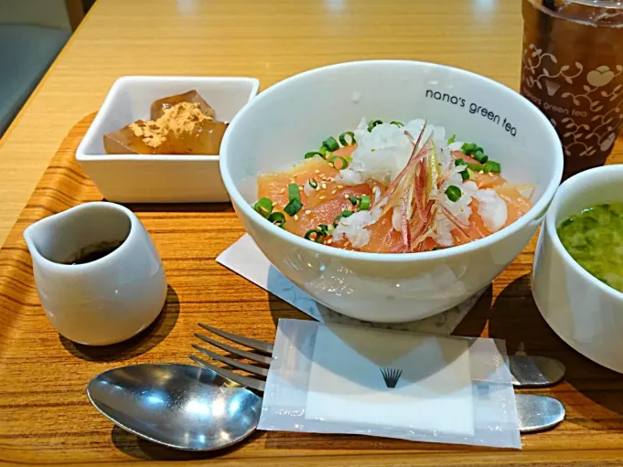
- The surface at (x=294, y=342) is how far from the camera (inches)? No need to be exact. Return JSON.
- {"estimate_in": 14}
- The sashimi rice bowl at (x=391, y=185) is how far from the camera (inches)? No need to be exact. Return JSON.
- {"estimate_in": 14}
- The metal fork at (x=519, y=367) is how far from the camera (inches)? No need to be exact. Return JSON.
- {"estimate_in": 13}
